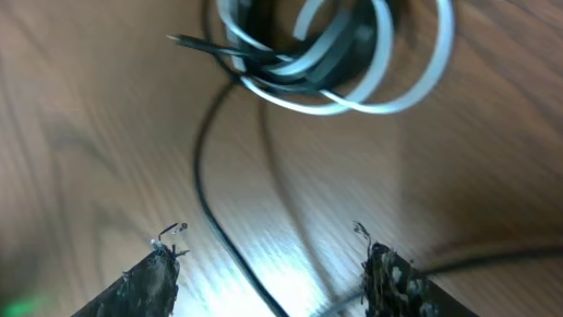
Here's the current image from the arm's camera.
Need depth of the point at column 372, row 75 from the camera.
A. 7 inches
B. 4 inches
Answer: A
Give me the range from the camera to the point at column 343, row 34.
A. 7 inches
B. 4 inches
Answer: A
How far is the point at column 474, row 78 from me, looking through this camera?
A. 7 inches
B. 14 inches
Answer: A
Which object lies further away from the lens, the point at column 159, row 138 or the point at column 258, row 259?
A. the point at column 258, row 259
B. the point at column 159, row 138
Answer: B
What is the distance between the camera and the point at column 489, row 92?
A. 7 inches
B. 10 inches
Answer: A
what is distance of the point at column 217, row 117 to the camera
A. 9 inches
B. 2 inches
C. 5 inches
D. 1 inch
Answer: A
distance the point at column 217, row 117 and the point at column 258, row 259
A. 34 inches
B. 16 inches
C. 8 inches
D. 4 inches
Answer: D
